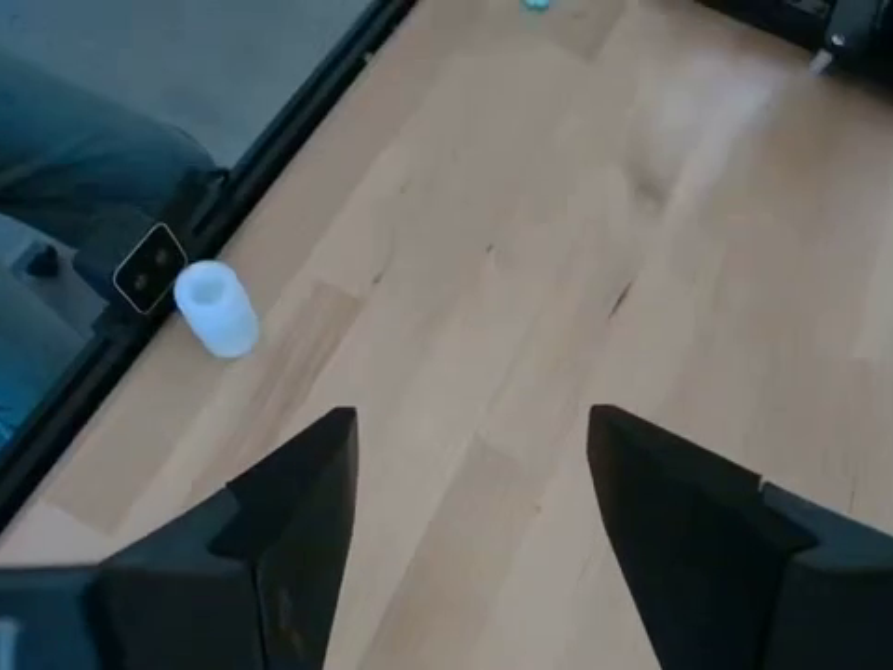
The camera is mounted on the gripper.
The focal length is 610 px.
To fit around the white-capped bottle at (x=216, y=306), the fingers should spread 32 mm.
The range from the camera to the white-capped bottle at (x=216, y=306) is 297 mm.
